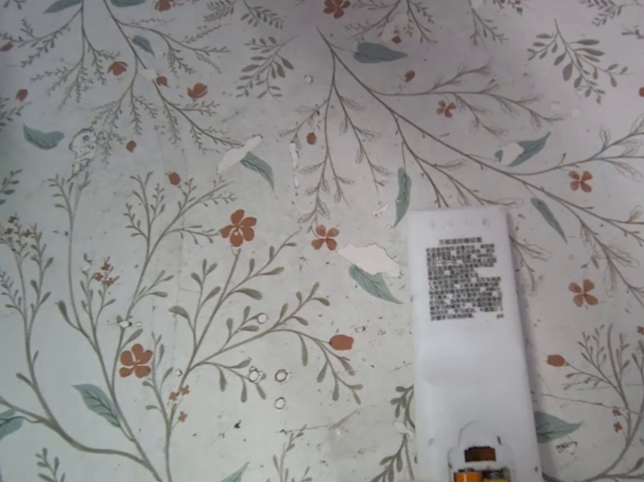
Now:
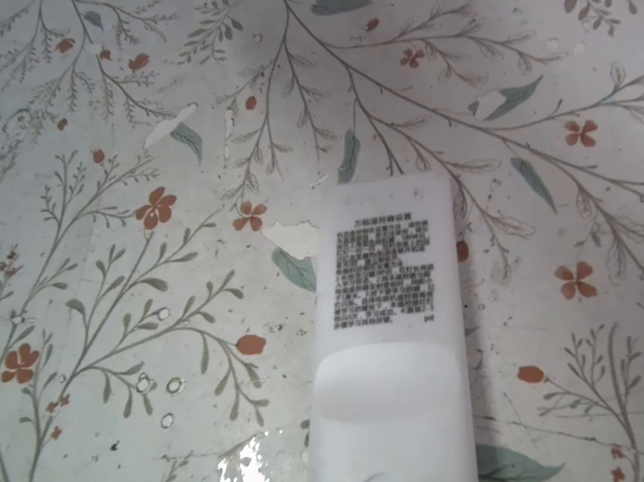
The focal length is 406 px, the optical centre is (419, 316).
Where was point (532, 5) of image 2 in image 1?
[538, 71]
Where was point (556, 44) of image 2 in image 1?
[558, 106]
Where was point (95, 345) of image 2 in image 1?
[204, 344]
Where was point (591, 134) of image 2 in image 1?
[588, 182]
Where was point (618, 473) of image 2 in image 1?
[618, 426]
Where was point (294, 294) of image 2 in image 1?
[371, 302]
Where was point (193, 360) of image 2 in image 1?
[294, 355]
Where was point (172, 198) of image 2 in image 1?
[252, 219]
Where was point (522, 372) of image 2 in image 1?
[550, 359]
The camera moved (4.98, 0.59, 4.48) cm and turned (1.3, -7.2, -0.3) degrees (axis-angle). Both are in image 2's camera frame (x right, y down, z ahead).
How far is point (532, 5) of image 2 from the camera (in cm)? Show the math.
In image 1: (538, 71)
Lens distortion: small, but non-square pixels can throw off triangulation
Depth by eye ≈ 19.4 cm
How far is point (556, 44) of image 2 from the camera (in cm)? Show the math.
In image 1: (558, 106)
Lens distortion: small, but non-square pixels can throw off triangulation
Depth by eye ≈ 18.3 cm
